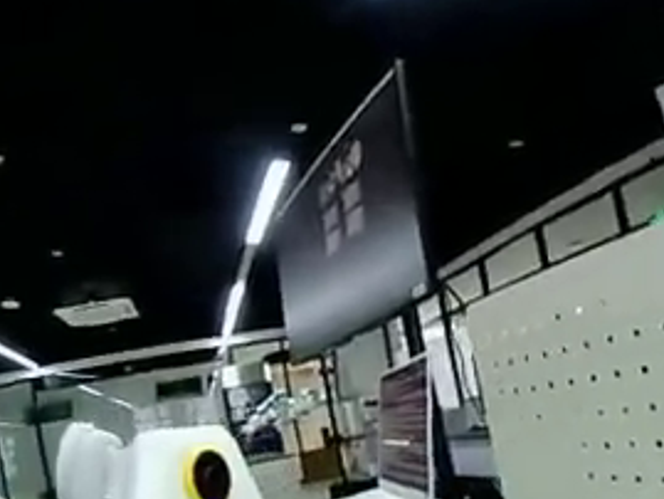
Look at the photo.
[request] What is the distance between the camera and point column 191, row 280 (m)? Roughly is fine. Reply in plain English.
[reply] Point column 191, row 280 appears at a camera distance of 5.11 m.
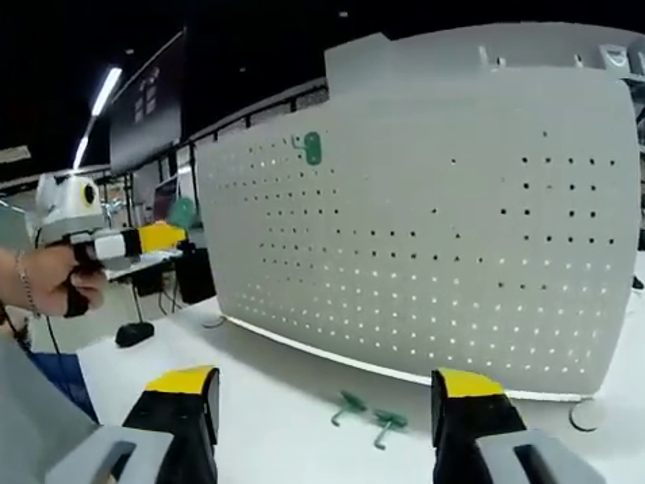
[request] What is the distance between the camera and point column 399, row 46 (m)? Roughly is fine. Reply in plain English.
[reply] Point column 399, row 46 appears at a camera distance of 2.42 m.
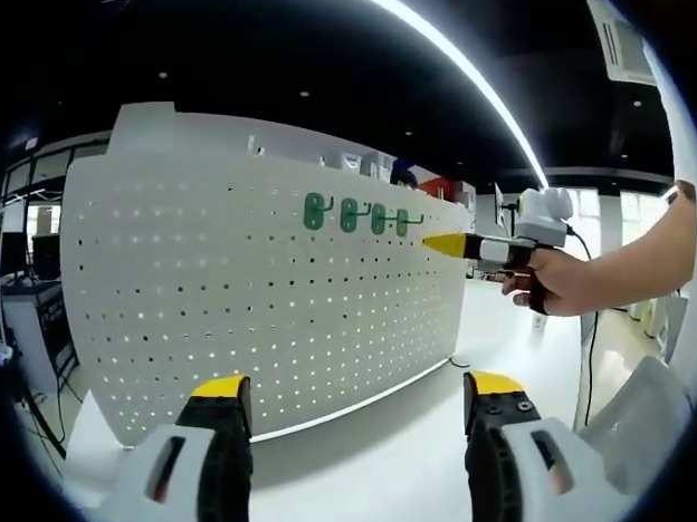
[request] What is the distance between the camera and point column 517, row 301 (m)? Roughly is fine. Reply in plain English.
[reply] Point column 517, row 301 appears at a camera distance of 0.26 m.
